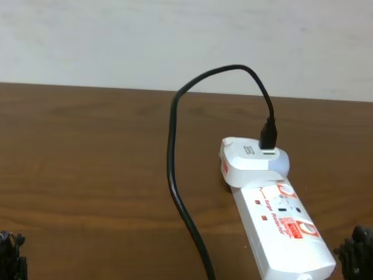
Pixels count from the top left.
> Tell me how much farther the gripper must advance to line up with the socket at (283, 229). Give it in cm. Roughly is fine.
17 cm.
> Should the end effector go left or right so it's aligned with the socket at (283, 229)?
Right.
